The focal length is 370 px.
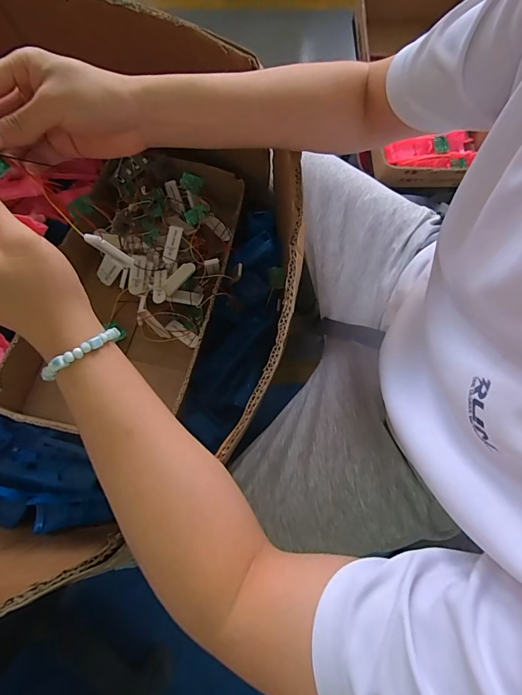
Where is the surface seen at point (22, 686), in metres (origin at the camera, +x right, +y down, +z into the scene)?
(-0.424, 0.596, 0.749)

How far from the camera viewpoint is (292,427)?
0.516 m

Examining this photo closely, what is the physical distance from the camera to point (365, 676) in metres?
0.182

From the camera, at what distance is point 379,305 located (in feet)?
1.534

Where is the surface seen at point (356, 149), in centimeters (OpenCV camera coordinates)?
(10.2, -21.3, 37.5)

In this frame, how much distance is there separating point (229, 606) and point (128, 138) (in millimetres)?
343

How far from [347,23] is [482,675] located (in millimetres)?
2059

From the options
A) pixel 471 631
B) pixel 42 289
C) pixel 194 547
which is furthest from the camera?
pixel 194 547

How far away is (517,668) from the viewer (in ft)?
0.477

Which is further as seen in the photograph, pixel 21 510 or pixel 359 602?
pixel 21 510

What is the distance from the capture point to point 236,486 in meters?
0.294

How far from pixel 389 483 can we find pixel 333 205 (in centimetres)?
37.8

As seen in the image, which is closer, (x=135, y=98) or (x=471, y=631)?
(x=471, y=631)

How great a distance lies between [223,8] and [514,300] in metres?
1.821

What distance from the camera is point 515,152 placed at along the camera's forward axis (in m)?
0.218

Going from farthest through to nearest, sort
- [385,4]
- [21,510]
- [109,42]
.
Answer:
[385,4] > [21,510] > [109,42]

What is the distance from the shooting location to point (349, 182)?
1.736 ft

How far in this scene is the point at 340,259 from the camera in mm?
523

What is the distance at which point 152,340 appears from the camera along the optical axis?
0.547 meters

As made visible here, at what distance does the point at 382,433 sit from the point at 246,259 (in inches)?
12.74

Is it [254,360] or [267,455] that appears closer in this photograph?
[267,455]

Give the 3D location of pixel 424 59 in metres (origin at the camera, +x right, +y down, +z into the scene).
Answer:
(0.127, -0.223, 0.262)

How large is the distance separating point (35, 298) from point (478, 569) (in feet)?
0.944
